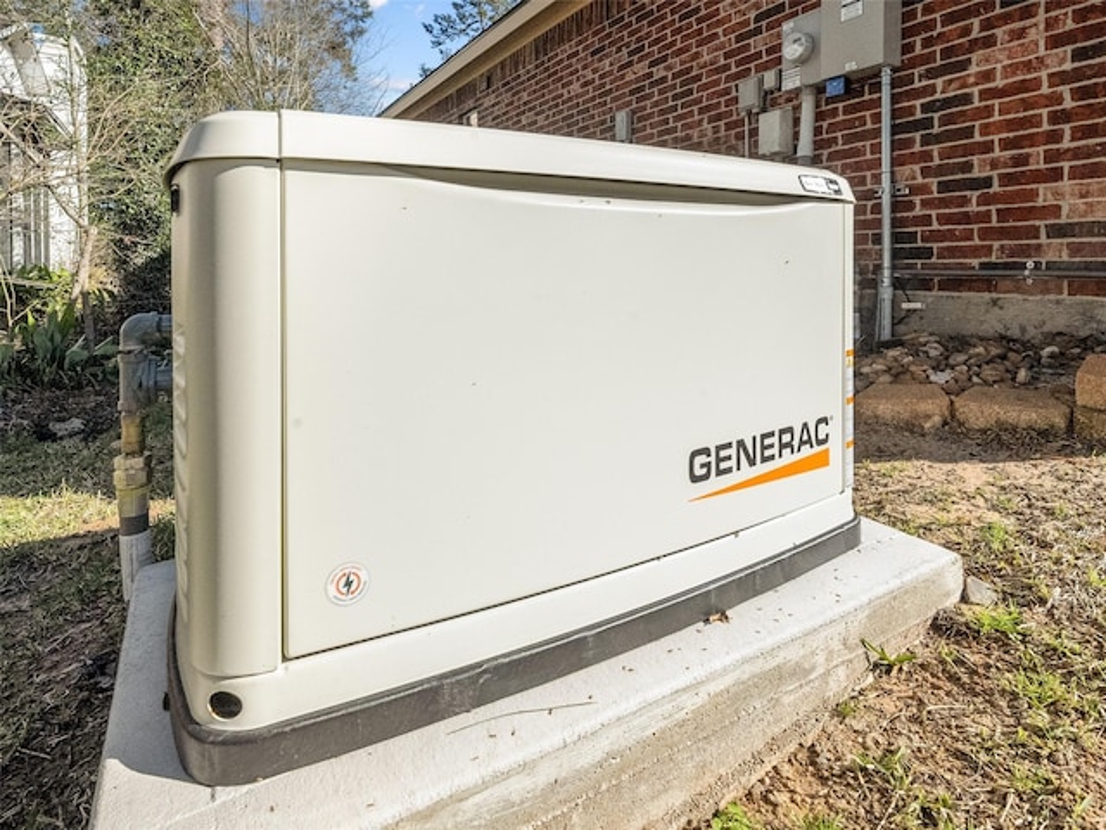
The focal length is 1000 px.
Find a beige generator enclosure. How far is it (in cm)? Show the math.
Pixel: (479, 414)
Endpoints: (178, 549), (847, 253)
Apparent size = √((847 − 178)² + (549 − 253)²) = 732 px
Real size ≈ 110.2 cm
Distance from the camera = focal length × real size / apparent size = 1000 × 110.2 / 732 = 150.5 cm
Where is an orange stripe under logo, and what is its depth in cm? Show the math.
Pixel: (776, 472)
Endpoints: (692, 500), (828, 457)
Apparent size = √((828 − 692)² + (500 − 457)²) = 143 px
Real size ≈ 28.0 cm
Distance from the camera = focal length × real size / apparent size = 1000 × 28.0 / 143 = 195.8 cm
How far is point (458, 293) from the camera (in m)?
1.48
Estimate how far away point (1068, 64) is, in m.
3.47
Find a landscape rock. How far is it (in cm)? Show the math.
Pixel: (904, 405)
Endpoints: (856, 403), (949, 410)
Apparent size = √((949 − 856)² + (410 − 403)²) = 93 px
Real size ≈ 31.9 cm
Distance from the camera = focal length × real size / apparent size = 1000 × 31.9 / 93 = 343.0 cm
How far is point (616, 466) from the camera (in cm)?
166.3
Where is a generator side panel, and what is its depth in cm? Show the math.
Pixel: (543, 386)
Endpoints: (289, 443), (844, 319)
Apparent size = √((844 − 289)² + (443 − 319)²) = 569 px
Real size ≈ 88.5 cm
Distance from the camera = focal length × real size / apparent size = 1000 × 88.5 / 569 = 155.5 cm
